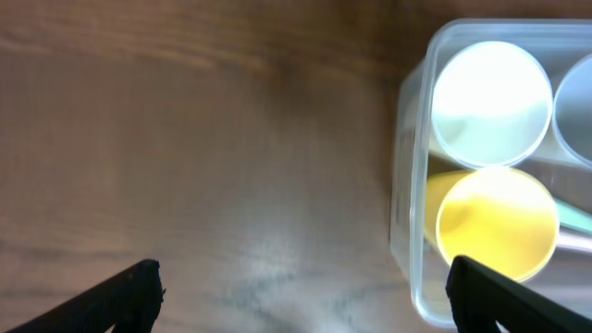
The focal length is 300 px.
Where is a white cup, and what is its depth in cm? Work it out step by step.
Position in the image: (489, 102)
Edges: (491, 41), (491, 165)
Span in pixels = 165 − 41 = 124 px
Real span ≈ 7.7 cm
Distance = focal length × real span ÷ span in pixels = 300 × 7.7 ÷ 124 = 18.6 cm
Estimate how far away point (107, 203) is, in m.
0.29
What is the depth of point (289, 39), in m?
0.28
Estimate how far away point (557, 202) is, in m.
0.27
